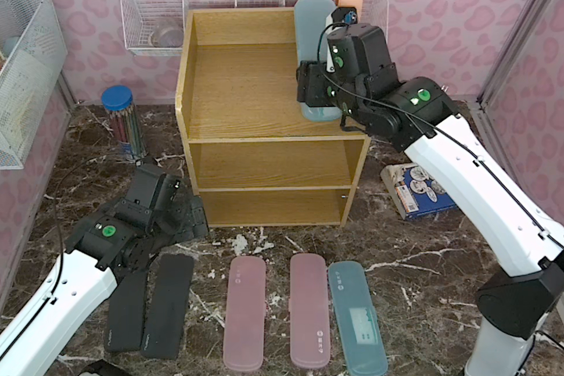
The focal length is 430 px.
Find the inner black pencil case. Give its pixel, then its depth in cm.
(171, 298), 86.9 cm
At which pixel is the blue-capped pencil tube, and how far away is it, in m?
(117, 100), 0.970 m
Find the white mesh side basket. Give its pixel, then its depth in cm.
(1, 131), 74.0 cm
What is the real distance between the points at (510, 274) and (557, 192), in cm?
67.6
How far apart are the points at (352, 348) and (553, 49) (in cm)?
80.8
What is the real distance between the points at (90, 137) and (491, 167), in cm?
98.7
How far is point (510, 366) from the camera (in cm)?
57.3
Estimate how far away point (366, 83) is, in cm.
53.0
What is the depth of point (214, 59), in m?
0.862
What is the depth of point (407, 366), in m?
0.801
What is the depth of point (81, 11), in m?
1.060
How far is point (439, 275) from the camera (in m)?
0.907
